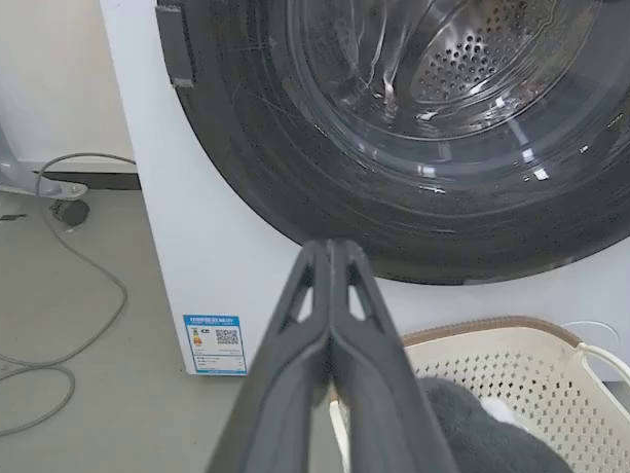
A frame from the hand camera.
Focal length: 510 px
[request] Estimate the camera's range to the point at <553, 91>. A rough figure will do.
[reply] 459 mm
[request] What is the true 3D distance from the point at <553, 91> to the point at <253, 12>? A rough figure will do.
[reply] 283 mm
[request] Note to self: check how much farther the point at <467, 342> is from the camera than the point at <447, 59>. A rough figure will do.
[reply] 111 mm
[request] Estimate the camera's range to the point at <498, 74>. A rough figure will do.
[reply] 466 mm
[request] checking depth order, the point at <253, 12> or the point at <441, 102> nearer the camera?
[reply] the point at <253, 12>
